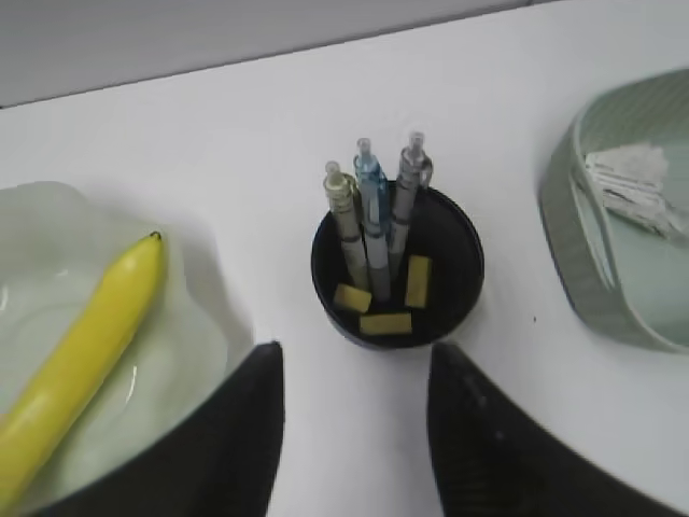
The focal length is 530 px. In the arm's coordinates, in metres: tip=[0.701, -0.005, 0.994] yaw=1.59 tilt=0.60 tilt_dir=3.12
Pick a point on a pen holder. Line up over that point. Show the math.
Pen holder: at (444, 236)
Going straight down, the gripper lands at: (340, 367)
Error right in the image ≈ 0.053 m
Error up in the image ≈ 0.070 m
Image right, in the arm's axes = (cos(yaw), sin(yaw)) = (cos(1.59), sin(1.59)) = (-0.019, 1.000)
Image up, in the arm's axes = (-sin(yaw), cos(yaw)) = (-1.000, -0.019)
Move = error right × image right + error up × image up = 0.053 × (-0.019, 1.000) + 0.070 × (-1.000, -0.019) = (-0.071, 0.052) m
Goal = tip + move = (0.701, -0.005) + (-0.071, 0.052) = (0.630, 0.047) m
Length of the move = √((-0.071)² + 0.052²) = 0.088 m
Lined up already (within 0.02 m)? 0.088 ≥ 0.02, so no
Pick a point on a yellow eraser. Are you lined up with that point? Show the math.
Yellow eraser: at (377, 323)
Going straight down, the gripper lands at: (340, 367)
Error right in the image ≈ 0.022 m
Error up in the image ≈ 0.027 m
Image right, in the arm's axes = (cos(yaw), sin(yaw)) = (cos(1.59), sin(1.59)) = (-0.019, 1.000)
Image up, in the arm's axes = (-sin(yaw), cos(yaw)) = (-1.000, -0.019)
Move = error right × image right + error up × image up = 0.022 × (-0.019, 1.000) + 0.027 × (-1.000, -0.019) = (-0.027, 0.021) m
Goal = tip + move = (0.701, -0.005) + (-0.027, 0.021) = (0.674, 0.016) m
Length of the move = √((-0.027)² + 0.021²) = 0.034 m
Lined up (within 0.02 m)? 0.034 ≥ 0.02, so no
